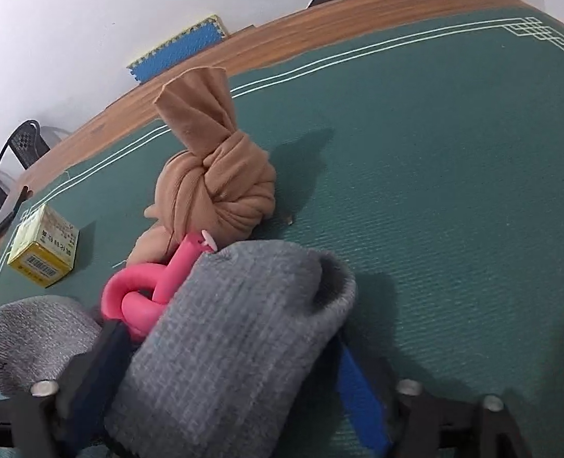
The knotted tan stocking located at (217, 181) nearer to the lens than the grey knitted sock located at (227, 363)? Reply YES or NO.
NO
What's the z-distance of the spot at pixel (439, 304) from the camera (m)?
Roughly 0.117 metres
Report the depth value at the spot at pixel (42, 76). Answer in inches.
Roughly 53.5 inches
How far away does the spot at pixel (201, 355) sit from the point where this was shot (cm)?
Roughly 8.5 centimetres
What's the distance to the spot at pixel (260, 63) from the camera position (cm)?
Roughly 32.0 centimetres
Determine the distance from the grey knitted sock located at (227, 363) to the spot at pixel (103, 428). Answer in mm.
Roughly 44 millimetres
